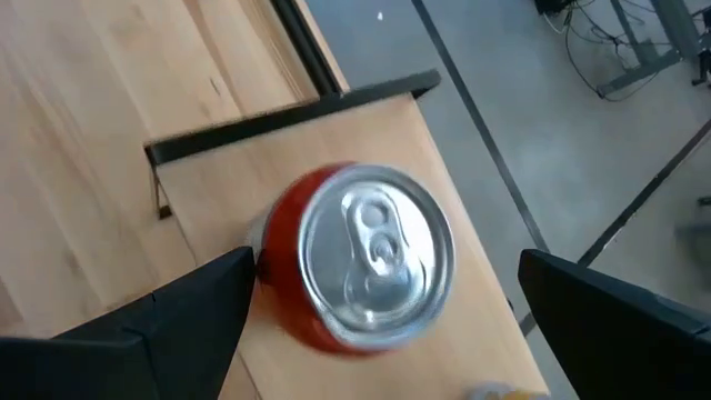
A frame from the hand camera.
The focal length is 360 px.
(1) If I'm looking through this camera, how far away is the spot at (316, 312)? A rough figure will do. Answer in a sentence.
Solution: The spot at (316, 312) is at a depth of 93 millimeters.
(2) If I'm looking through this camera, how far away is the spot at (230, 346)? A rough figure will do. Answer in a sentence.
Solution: The spot at (230, 346) is at a depth of 90 millimeters.
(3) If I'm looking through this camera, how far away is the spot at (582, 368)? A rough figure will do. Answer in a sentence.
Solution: The spot at (582, 368) is at a depth of 82 millimeters.
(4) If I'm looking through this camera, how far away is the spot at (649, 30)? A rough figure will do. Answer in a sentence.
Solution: The spot at (649, 30) is at a depth of 2383 millimeters.
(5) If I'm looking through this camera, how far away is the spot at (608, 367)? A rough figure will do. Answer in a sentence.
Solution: The spot at (608, 367) is at a depth of 75 millimeters.
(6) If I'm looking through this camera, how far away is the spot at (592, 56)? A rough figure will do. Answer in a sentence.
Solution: The spot at (592, 56) is at a depth of 2520 millimeters.
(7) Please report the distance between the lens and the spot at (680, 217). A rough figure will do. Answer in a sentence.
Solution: In camera coordinates, the spot at (680, 217) has a depth of 2652 millimeters.
